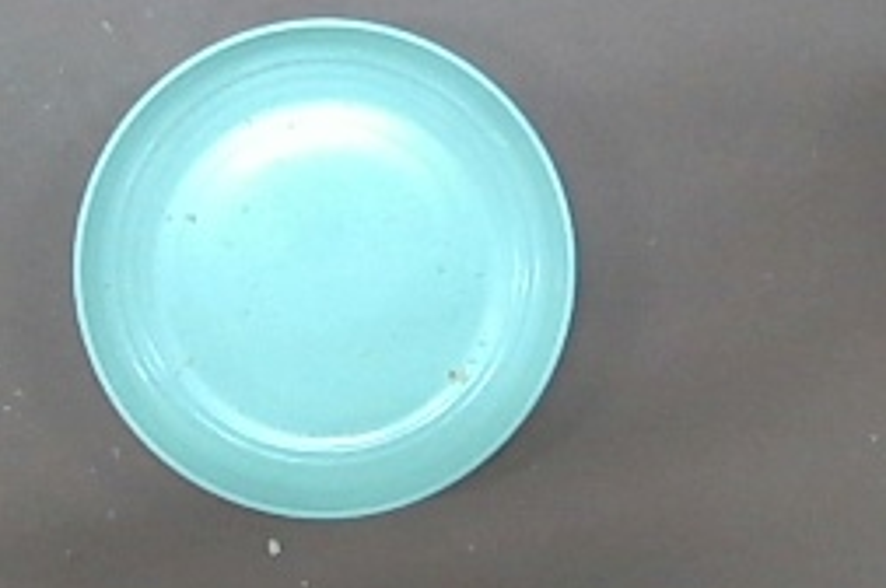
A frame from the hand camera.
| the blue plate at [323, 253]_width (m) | 0.198 |
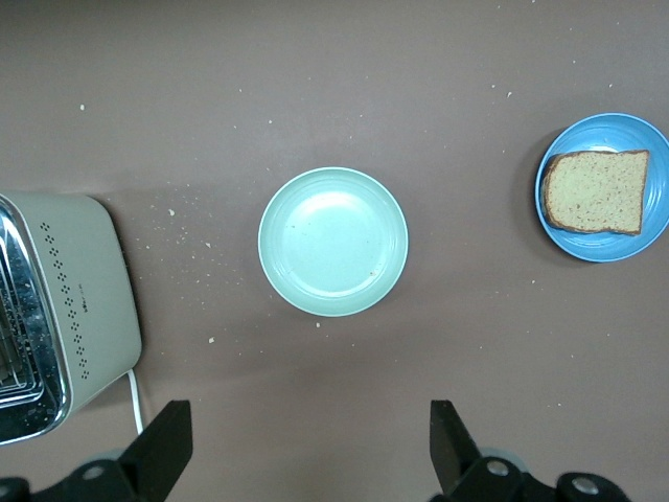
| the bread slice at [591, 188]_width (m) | 0.139 |
